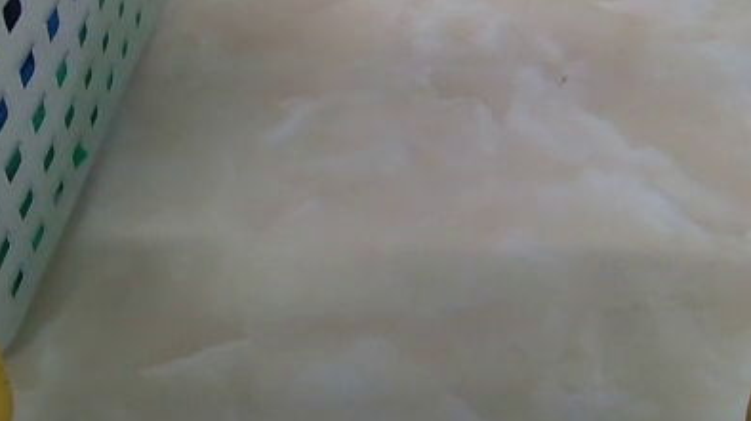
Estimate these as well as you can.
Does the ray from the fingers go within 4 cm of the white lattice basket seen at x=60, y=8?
No

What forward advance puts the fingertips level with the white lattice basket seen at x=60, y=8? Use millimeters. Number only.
56

